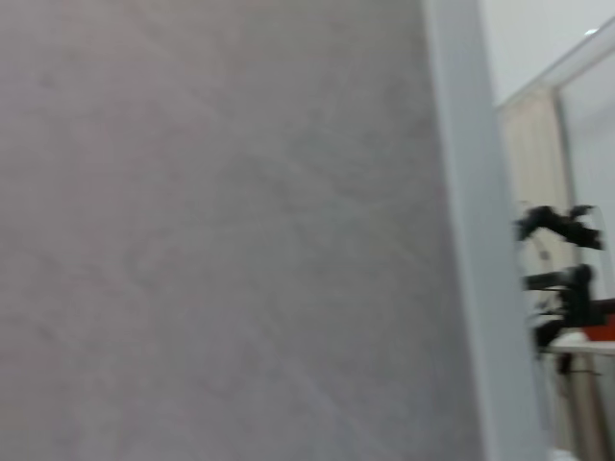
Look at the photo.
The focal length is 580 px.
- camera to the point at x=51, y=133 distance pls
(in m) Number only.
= 0.54
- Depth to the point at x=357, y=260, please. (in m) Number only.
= 0.56
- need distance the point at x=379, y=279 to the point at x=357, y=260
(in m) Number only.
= 0.03
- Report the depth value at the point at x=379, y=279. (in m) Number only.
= 0.56
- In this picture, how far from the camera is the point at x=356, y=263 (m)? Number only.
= 0.56
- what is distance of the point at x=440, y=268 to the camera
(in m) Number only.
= 0.57
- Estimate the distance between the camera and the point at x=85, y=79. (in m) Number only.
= 0.55
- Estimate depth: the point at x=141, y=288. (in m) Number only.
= 0.52
